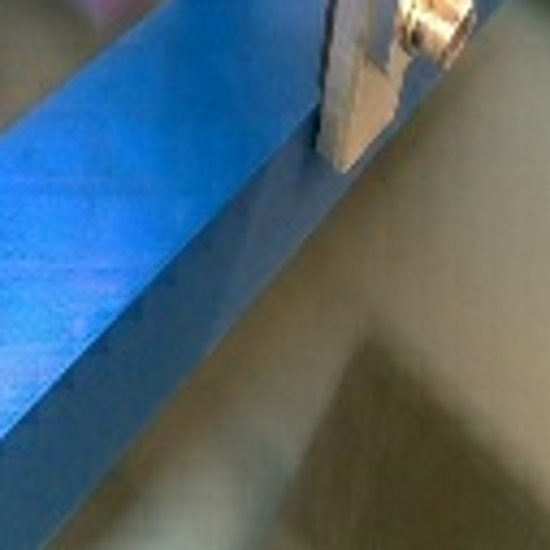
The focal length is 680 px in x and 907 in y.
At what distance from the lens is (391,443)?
0.144 m

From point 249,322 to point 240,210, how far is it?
0.046m

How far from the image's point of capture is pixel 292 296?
190 mm

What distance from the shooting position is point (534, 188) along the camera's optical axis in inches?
8.38

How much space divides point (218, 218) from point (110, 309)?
0.027 m

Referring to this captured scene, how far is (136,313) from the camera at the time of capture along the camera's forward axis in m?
0.129

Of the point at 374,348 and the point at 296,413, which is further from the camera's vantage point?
the point at 296,413

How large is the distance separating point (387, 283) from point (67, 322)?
100 mm

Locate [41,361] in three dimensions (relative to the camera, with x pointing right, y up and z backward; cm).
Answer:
(-4.1, -1.1, -11.8)

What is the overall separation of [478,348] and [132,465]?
9.4 centimetres

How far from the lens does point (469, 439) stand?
0.450ft

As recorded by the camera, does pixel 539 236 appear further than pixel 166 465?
Yes

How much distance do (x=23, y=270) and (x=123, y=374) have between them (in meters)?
0.025

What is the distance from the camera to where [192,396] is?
0.176 m

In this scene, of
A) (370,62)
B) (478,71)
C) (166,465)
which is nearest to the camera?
(370,62)

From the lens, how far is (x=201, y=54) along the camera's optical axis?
0.512ft

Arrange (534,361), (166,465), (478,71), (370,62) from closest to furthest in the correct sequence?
(370,62) → (166,465) → (534,361) → (478,71)

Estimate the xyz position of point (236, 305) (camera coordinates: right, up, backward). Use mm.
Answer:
(-10, -5, -168)

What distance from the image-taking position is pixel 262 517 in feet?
0.543

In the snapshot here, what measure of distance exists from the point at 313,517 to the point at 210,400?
37 mm

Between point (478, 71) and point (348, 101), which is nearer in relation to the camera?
point (348, 101)

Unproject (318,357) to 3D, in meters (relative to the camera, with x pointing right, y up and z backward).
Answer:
(0.011, -0.016, -0.184)

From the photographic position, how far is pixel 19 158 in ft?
0.453
